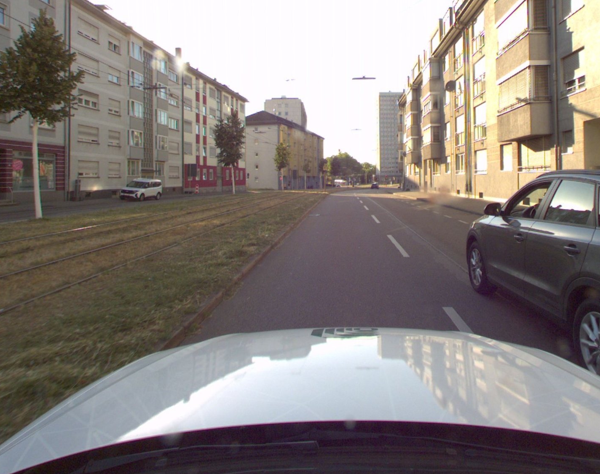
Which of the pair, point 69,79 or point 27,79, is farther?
point 69,79

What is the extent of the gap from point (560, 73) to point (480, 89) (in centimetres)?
912

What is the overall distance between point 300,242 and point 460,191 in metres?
21.7

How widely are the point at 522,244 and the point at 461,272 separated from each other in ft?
9.15

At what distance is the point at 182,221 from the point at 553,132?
1453 centimetres

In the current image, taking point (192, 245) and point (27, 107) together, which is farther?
point (27, 107)

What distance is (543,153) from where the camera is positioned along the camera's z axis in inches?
624

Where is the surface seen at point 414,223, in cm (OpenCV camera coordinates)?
(393, -47, 1363)

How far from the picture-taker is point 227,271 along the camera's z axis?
21.4ft

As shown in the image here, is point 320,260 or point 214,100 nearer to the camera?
point 320,260

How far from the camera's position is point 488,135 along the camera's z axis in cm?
2172

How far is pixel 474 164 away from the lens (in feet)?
80.7

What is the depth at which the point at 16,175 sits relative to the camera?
28114 mm

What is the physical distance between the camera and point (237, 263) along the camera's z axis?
7078 mm

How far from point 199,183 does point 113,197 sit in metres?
18.3

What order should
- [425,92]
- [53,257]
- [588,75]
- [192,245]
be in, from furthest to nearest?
1. [425,92]
2. [588,75]
3. [192,245]
4. [53,257]

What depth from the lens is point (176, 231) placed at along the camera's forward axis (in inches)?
494

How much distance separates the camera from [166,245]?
9934 millimetres

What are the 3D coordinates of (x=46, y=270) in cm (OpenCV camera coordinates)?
(-420, 49, 748)

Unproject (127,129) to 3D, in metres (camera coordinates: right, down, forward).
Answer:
(-15.78, -9.90, 38.50)

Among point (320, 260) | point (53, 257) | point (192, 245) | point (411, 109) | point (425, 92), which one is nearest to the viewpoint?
point (320, 260)

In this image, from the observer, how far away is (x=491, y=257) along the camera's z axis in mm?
4616

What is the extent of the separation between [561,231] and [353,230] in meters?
8.98
